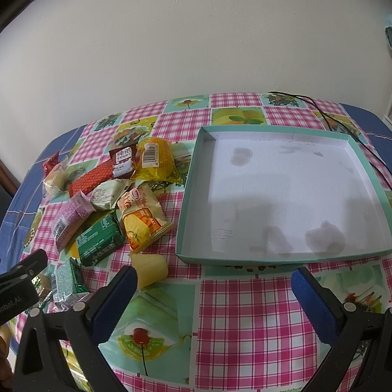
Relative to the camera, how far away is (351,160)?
244 mm

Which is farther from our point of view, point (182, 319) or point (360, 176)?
point (360, 176)

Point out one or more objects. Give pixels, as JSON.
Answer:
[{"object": "teal tray", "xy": [288, 260]}]

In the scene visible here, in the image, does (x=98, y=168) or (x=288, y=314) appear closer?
(x=288, y=314)

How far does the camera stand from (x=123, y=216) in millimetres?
217

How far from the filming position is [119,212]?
26.9 cm

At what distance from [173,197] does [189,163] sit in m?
0.07

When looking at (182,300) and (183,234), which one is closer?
(182,300)

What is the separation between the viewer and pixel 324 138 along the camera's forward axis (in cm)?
26.8

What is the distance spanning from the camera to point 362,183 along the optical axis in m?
0.21

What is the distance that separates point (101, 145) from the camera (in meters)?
0.40

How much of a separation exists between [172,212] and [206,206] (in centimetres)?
4.6

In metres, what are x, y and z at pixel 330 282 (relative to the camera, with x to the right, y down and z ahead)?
(0.146, 0.093, 0.148)

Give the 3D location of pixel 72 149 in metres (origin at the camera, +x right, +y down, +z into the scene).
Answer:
(-0.374, -0.148, 0.457)

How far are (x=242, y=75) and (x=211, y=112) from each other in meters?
0.17

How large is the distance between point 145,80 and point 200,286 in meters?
0.53

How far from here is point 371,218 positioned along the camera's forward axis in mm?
175

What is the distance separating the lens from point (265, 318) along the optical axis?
144 mm
